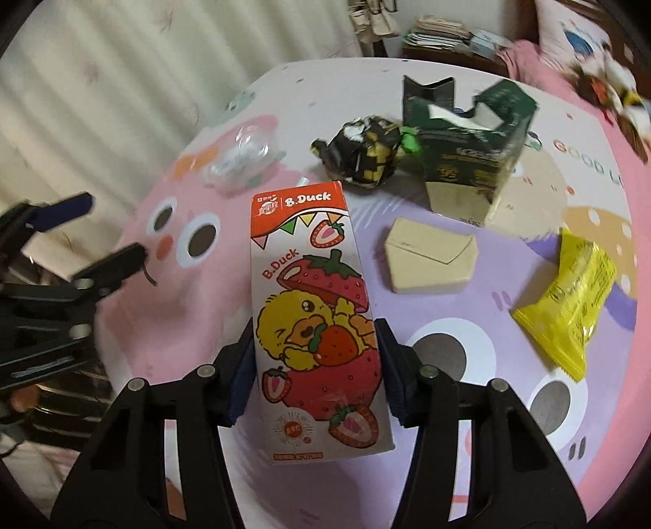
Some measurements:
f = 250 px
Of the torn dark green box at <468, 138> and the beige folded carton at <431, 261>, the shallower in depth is the torn dark green box.
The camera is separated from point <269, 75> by forty-one centimetres.
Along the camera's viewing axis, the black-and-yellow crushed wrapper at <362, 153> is sixteen centimetres out.
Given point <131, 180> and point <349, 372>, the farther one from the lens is point <131, 180>.
